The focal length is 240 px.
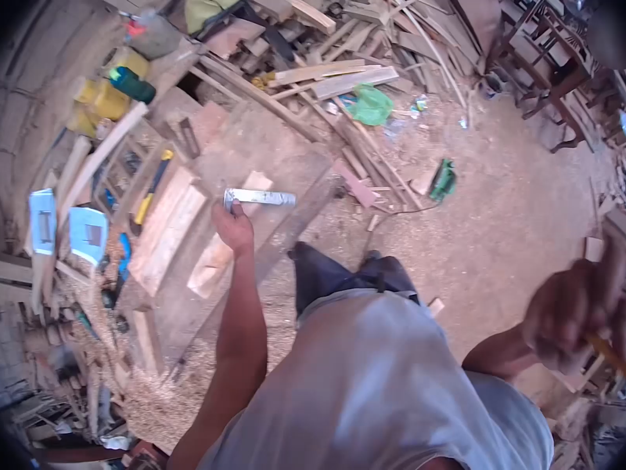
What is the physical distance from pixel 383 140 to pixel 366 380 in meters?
1.223

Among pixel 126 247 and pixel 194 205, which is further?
pixel 126 247

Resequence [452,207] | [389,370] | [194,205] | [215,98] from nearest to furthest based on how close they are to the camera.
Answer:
[389,370] < [194,205] < [215,98] < [452,207]

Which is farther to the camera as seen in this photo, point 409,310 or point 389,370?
point 409,310

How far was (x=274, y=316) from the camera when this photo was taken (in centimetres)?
148.7

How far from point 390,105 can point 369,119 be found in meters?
0.149

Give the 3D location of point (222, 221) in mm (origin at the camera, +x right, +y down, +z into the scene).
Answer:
(-215, -32, 540)

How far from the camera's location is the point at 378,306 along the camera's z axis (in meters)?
0.399

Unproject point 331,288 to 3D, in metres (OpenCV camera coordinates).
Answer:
(0.052, 0.154, 0.678)

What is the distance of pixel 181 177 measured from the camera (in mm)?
634

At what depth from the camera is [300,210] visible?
102.9 centimetres

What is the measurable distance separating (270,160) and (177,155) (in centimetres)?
34.6

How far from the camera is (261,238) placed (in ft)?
2.394

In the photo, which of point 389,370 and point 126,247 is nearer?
point 389,370

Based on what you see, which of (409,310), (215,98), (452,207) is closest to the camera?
(409,310)

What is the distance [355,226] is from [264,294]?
2.296 ft

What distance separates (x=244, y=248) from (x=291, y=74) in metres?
0.932

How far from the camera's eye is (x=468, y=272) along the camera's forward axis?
1361 millimetres

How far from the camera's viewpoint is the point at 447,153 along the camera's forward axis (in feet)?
4.314

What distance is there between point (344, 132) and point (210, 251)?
2.892ft

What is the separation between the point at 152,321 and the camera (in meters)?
0.717

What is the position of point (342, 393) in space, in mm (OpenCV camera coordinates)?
(29, 163, 206)

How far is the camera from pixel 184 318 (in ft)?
2.411
